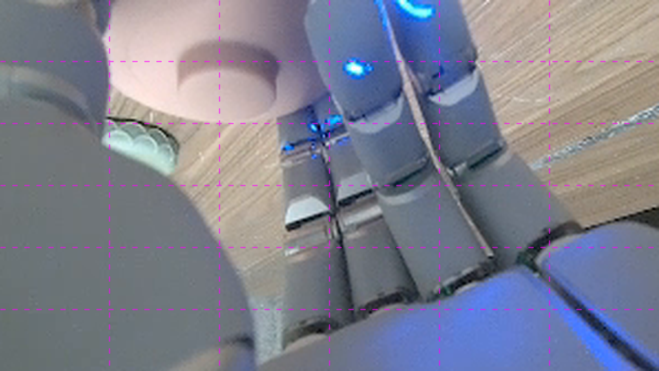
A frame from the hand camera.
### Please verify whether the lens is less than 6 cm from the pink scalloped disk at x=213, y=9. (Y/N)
N

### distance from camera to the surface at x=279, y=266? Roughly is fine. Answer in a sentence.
The estimated depth of the surface at x=279, y=266 from the camera is 72 cm.

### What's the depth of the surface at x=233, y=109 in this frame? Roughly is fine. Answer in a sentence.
The surface at x=233, y=109 lies at roughly 14 cm from the camera.

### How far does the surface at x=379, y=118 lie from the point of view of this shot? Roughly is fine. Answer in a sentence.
Relative to the camera, the surface at x=379, y=118 sits at a depth of 11 cm.

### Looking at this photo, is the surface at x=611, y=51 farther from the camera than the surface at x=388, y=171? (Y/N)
Y

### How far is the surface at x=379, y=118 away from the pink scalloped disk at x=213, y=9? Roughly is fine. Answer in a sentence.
The vector from the surface at x=379, y=118 to the pink scalloped disk at x=213, y=9 has a length of 5 cm.

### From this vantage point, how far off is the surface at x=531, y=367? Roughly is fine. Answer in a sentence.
From the lens, the surface at x=531, y=367 is about 6 cm away.

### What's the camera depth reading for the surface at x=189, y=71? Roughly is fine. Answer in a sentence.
Measured from the camera, the surface at x=189, y=71 is 13 cm away.

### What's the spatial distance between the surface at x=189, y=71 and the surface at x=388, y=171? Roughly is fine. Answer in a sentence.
As the crow flies, the surface at x=189, y=71 to the surface at x=388, y=171 is 6 cm.

